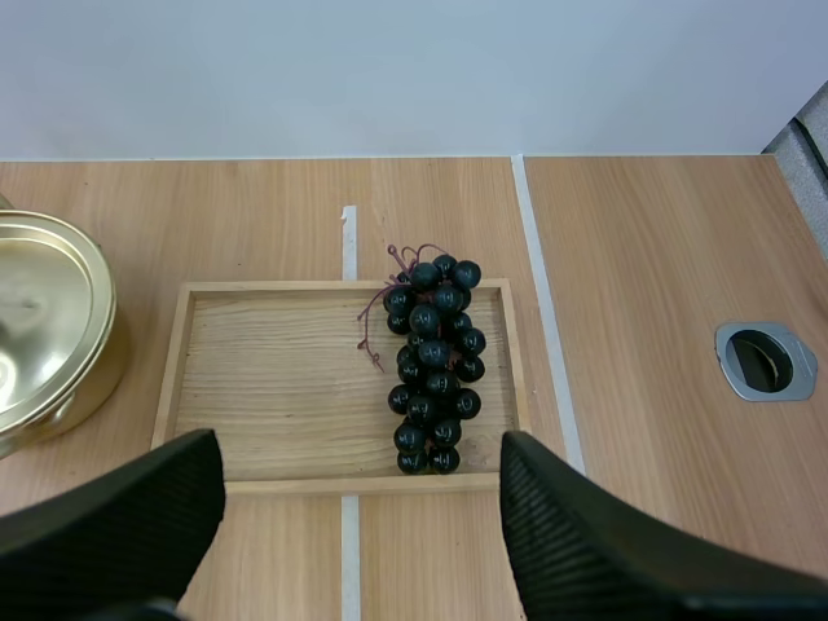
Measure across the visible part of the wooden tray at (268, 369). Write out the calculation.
True size ~ 15.9 cm
Edge pixels: (339, 281), (341, 493)
Apparent size = sqrt((341 - 339)**2 + (493 - 281)**2) = 212 px
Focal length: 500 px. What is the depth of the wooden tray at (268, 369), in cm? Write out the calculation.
Distance from the camera = focal length * true size / apparent size = 500 * 15.9 / 212 = 37.5 cm
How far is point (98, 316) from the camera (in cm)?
32.2
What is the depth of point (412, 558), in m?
0.334
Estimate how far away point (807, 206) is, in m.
0.477
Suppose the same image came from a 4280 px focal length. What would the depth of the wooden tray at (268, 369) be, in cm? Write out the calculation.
Distance from the camera = focal length * true size / apparent size = 4280 * 15.9 / 212 = 321.0 cm
